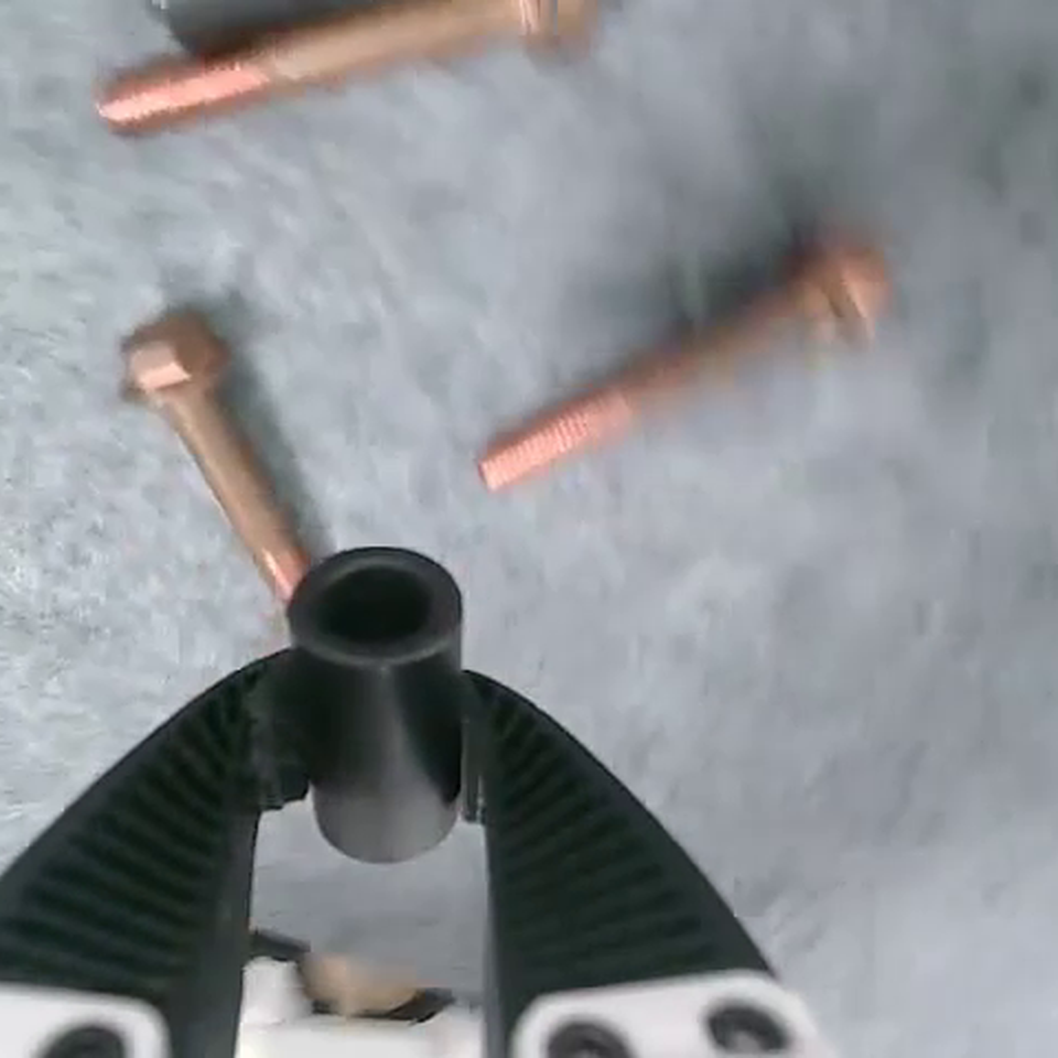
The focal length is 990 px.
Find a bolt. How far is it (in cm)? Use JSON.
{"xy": [836, 296], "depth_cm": 16.1}
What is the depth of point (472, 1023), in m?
0.269
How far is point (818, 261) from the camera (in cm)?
16.0
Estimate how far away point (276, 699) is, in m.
0.119
